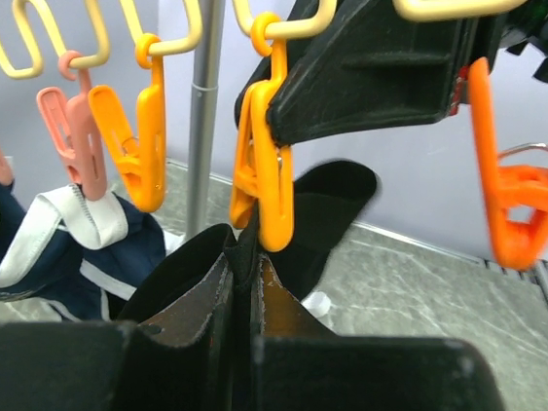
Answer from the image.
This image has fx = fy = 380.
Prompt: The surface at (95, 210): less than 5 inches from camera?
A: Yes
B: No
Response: B: No

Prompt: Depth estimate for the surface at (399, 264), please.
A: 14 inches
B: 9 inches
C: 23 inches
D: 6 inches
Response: C: 23 inches

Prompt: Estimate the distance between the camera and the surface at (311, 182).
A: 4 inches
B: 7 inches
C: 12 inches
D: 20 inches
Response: B: 7 inches

